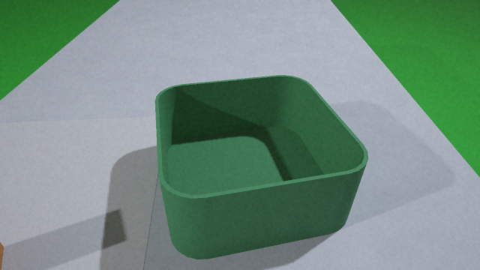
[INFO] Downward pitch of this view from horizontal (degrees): 37°
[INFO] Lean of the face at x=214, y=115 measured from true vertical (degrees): 0°
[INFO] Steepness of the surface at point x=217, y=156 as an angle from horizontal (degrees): 0°
